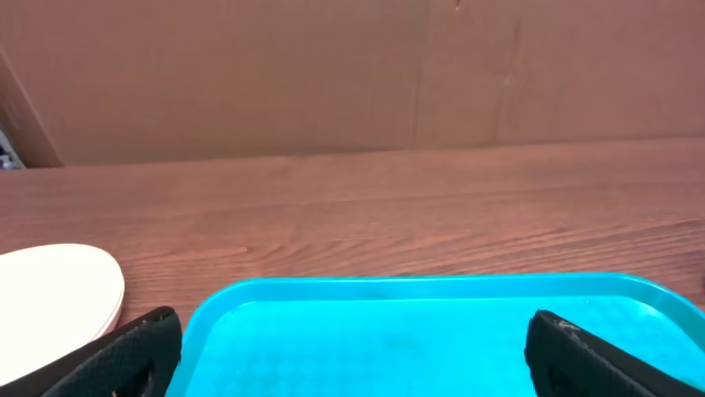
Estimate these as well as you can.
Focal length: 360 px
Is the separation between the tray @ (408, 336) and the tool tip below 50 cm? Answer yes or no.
Yes.
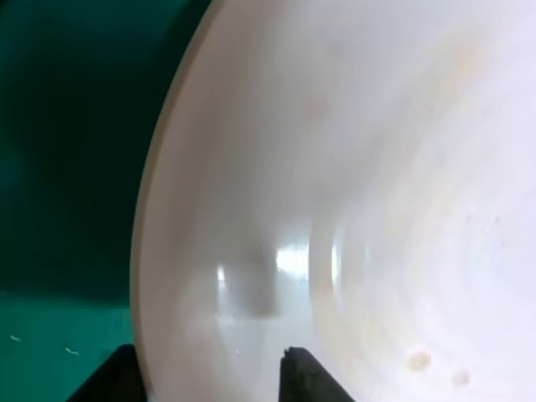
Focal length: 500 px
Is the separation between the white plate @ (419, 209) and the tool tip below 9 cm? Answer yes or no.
Yes.
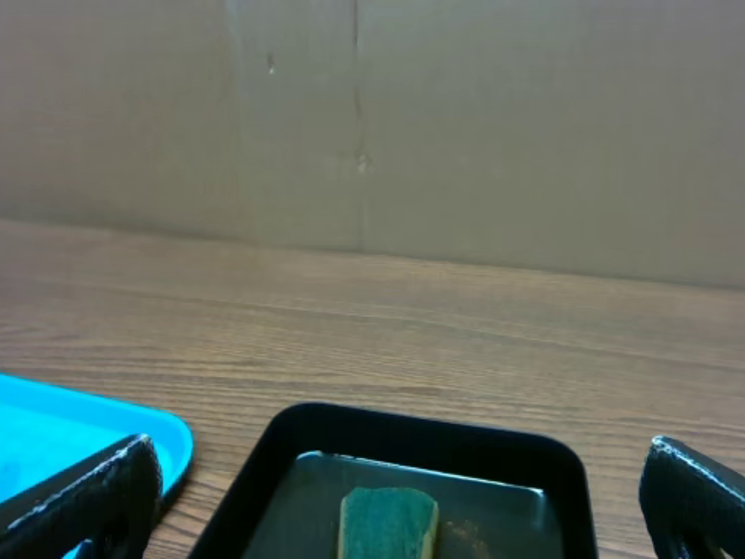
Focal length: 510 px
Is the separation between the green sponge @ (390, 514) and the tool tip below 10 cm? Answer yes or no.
No.
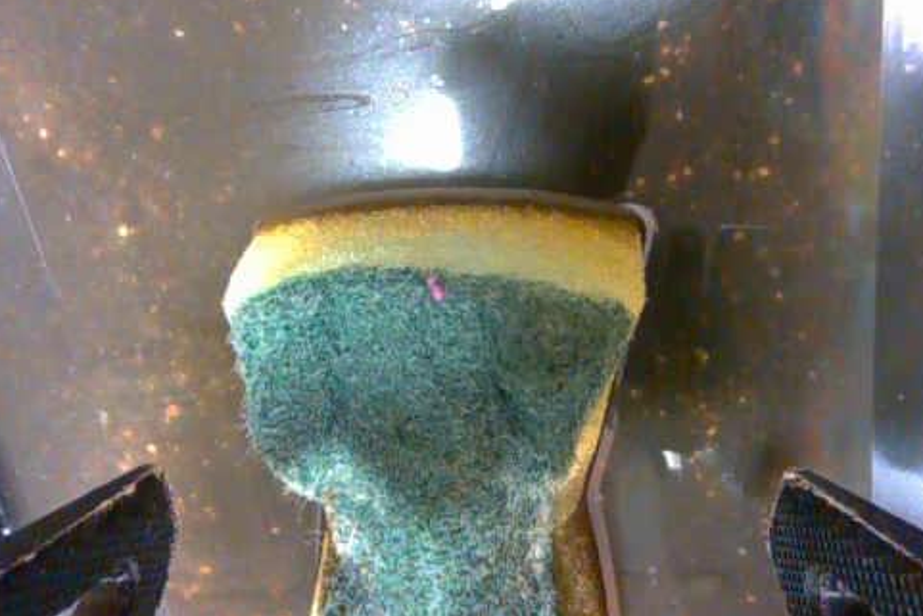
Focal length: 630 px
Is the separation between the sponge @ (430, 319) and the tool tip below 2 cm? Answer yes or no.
No.
